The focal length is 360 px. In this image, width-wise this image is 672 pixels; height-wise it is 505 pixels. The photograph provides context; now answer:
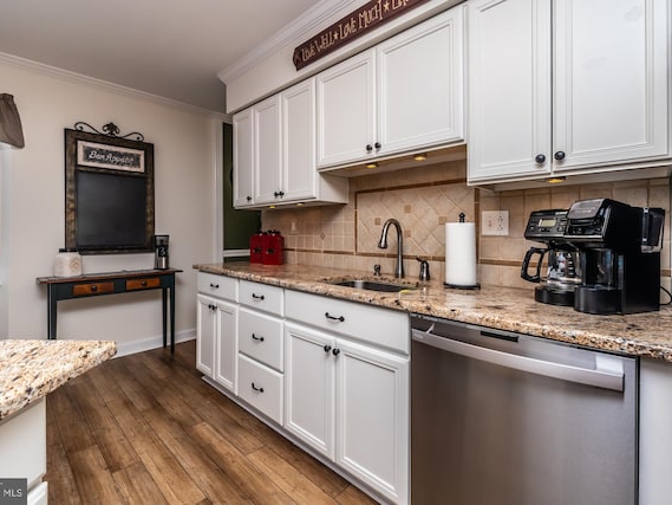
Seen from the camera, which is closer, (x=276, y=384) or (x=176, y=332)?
(x=276, y=384)

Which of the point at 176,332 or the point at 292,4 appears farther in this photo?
the point at 176,332

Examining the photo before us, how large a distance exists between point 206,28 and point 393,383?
2.53 meters

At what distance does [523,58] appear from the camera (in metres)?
1.44

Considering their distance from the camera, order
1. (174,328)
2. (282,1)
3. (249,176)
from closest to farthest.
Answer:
(282,1) < (249,176) < (174,328)

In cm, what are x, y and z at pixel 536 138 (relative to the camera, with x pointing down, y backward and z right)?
(-44, -142, 77)

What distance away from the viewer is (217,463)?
185cm

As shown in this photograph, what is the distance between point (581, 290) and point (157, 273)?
330cm

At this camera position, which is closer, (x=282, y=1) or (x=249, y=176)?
(x=282, y=1)

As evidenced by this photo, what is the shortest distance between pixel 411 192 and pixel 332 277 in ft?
2.32

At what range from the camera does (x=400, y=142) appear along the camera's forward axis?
1.86m

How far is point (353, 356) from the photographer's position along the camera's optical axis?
164 cm

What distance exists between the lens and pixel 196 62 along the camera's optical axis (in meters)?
2.90

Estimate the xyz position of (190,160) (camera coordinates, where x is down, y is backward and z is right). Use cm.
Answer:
(-102, -396, -162)

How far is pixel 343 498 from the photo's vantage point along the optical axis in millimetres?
1630

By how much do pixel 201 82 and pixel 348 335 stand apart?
9.38 feet

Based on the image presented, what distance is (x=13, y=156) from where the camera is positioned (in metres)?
2.81

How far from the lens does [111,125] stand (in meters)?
3.33

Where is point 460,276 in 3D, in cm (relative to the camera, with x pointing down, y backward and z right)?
(11, -175, 59)

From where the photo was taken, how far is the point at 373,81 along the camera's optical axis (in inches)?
77.6

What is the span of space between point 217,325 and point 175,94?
2.44 meters

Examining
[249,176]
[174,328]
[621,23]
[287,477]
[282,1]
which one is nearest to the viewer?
[621,23]

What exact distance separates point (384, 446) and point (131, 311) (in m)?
3.03
